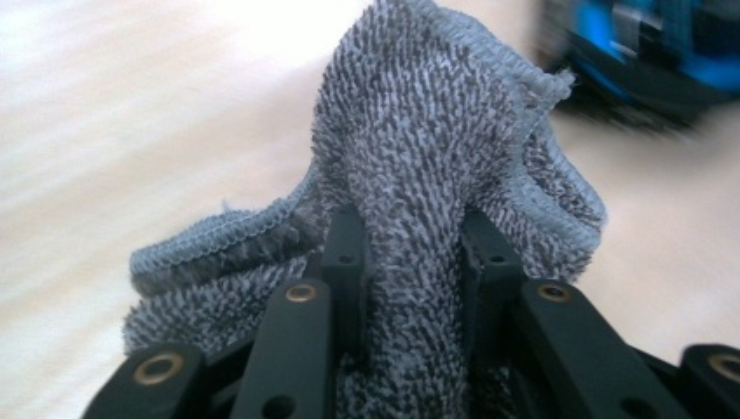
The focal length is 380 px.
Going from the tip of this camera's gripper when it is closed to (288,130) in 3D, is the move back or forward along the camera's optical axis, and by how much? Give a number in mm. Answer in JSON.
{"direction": "forward", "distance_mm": 23}

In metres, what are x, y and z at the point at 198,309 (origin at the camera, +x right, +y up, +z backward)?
(-0.039, -0.023, -0.087)

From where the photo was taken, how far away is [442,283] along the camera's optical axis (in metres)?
0.076

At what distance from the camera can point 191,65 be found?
0.476 ft

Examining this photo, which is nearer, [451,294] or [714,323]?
[451,294]

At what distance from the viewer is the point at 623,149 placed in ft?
0.447

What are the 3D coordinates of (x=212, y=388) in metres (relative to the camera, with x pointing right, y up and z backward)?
(-0.024, -0.028, -0.058)

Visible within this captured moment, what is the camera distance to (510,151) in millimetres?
90

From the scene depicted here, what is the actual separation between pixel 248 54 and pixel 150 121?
4.4 cm

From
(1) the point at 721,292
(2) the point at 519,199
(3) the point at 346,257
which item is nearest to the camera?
(3) the point at 346,257

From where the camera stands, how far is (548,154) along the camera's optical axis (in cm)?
10.1

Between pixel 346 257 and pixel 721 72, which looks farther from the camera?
pixel 721 72

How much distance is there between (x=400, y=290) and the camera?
7.5 centimetres

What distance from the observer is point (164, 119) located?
0.136 meters

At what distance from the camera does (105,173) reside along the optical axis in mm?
127

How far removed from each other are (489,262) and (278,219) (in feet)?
0.169

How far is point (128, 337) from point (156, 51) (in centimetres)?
11.2

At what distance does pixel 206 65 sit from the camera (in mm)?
145

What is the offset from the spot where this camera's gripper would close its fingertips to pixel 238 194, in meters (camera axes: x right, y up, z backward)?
(-0.054, 0.011, -0.013)

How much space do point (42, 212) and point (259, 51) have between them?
0.305ft

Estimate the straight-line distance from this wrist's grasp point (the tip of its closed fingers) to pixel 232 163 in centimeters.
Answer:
6.4

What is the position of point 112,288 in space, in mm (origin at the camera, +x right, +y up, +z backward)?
(-77, -24, -113)

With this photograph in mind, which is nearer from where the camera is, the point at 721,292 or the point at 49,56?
the point at 721,292

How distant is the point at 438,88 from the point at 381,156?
20 mm

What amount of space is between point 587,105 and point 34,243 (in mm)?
194

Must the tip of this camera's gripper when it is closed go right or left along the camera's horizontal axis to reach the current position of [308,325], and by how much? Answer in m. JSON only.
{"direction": "left", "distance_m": 0.020}

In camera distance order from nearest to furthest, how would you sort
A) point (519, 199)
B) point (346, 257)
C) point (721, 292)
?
1. point (346, 257)
2. point (519, 199)
3. point (721, 292)
